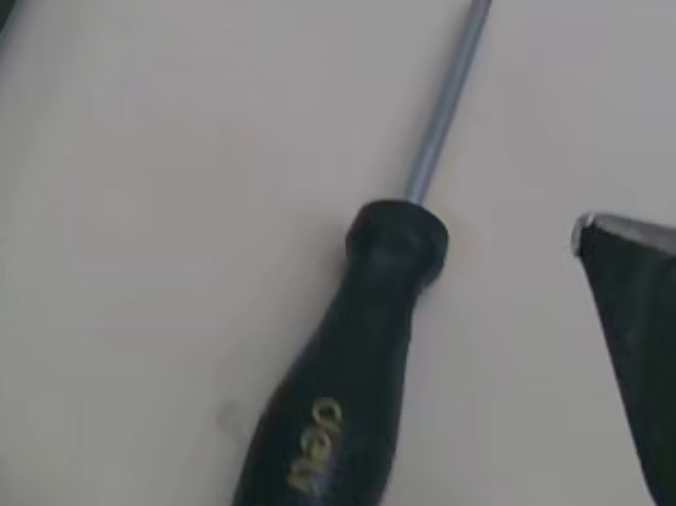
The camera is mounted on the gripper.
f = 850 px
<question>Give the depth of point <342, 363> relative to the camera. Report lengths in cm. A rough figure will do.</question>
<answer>17 centimeters.</answer>
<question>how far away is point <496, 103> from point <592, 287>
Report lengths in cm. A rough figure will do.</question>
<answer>14 centimeters.</answer>
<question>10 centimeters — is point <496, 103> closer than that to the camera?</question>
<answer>No.</answer>
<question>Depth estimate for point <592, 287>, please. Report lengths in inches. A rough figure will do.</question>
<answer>4 inches.</answer>
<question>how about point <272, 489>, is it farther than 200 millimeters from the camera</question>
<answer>No.</answer>
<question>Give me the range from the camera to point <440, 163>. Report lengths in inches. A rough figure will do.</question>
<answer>9 inches.</answer>
